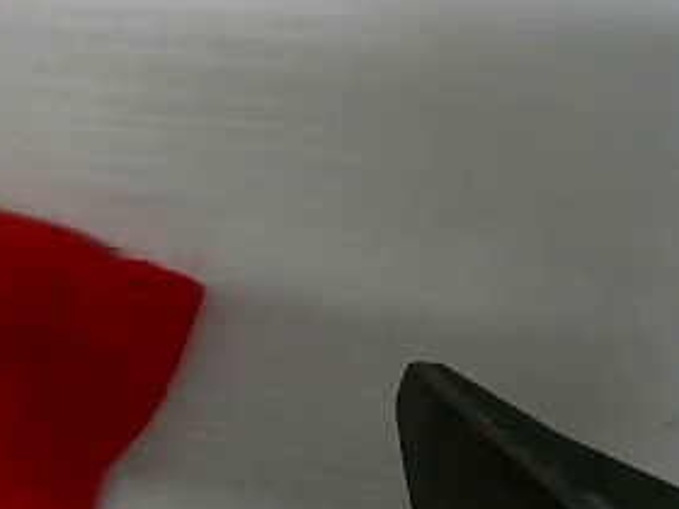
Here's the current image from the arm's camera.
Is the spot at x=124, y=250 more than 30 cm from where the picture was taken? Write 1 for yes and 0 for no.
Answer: 0
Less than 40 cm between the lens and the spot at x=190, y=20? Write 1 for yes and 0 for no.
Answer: 1
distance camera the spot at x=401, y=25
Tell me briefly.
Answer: 15.2 cm, roughly.
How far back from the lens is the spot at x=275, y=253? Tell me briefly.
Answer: 16.9 cm.
